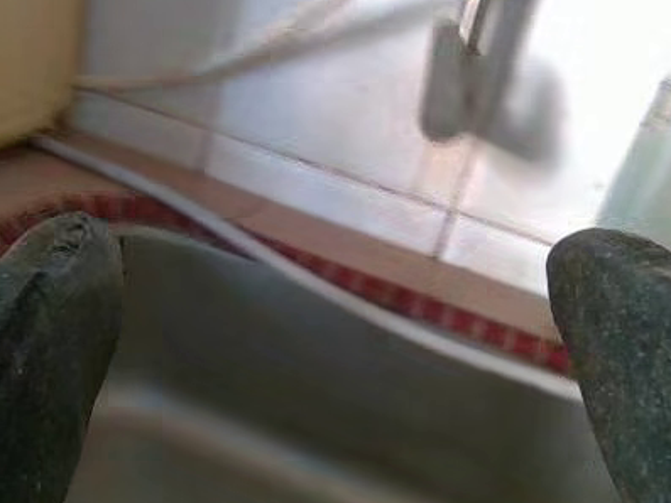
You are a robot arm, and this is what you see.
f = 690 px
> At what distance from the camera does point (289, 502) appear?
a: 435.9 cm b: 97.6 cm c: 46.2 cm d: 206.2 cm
c: 46.2 cm
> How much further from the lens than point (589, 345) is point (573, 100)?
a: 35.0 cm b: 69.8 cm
a: 35.0 cm
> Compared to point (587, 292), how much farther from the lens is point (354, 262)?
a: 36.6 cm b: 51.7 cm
a: 36.6 cm
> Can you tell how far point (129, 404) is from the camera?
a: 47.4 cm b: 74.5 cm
a: 47.4 cm
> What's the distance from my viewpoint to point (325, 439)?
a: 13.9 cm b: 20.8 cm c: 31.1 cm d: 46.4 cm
d: 46.4 cm
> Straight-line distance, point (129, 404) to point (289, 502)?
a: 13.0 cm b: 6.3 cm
a: 13.0 cm
